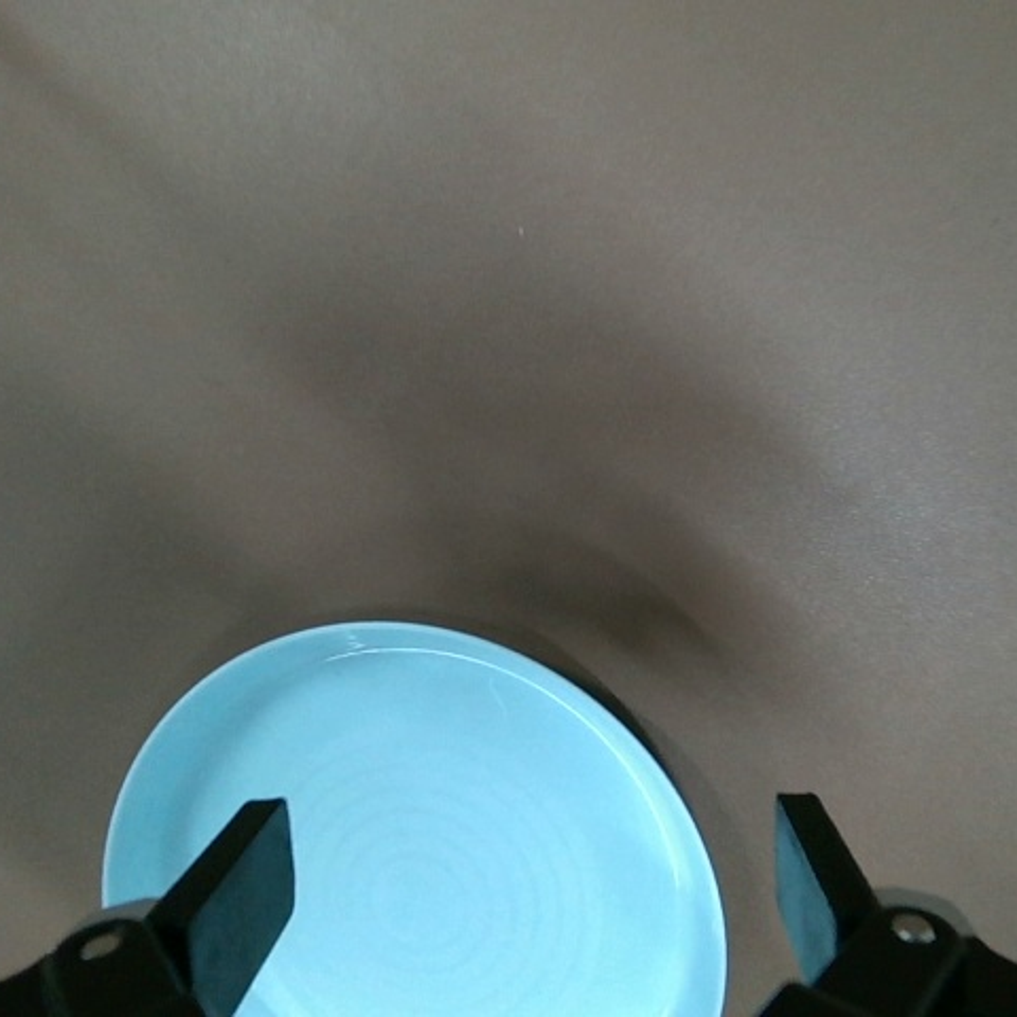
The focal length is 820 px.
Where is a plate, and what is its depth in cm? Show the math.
Pixel: (501, 852)
Opposite edges: (113, 819), (691, 819)
Size in the image = 691 - 113 = 578 px
Physical size ≈ 16.7 cm
Distance = focal length · physical size / size in the image = 820 · 16.7 / 578 = 23.7 cm
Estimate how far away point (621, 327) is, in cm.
22.4
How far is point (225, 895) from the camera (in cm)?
12.2
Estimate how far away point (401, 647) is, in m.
0.233
